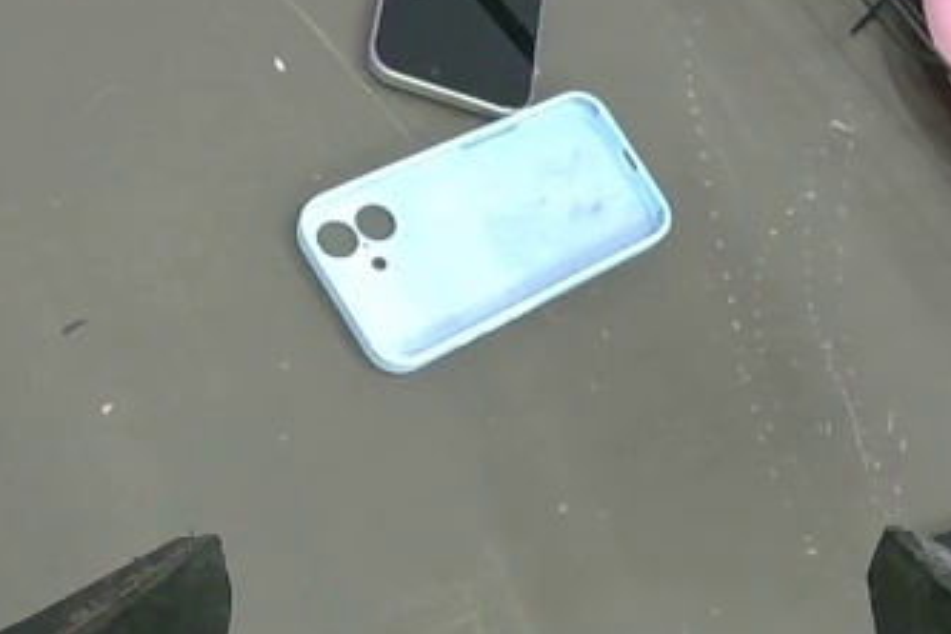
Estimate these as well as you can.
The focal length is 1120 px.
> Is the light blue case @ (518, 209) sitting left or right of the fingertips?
left
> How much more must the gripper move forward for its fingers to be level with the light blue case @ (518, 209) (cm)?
approx. 28.3 cm
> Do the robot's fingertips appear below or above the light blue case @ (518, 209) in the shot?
below
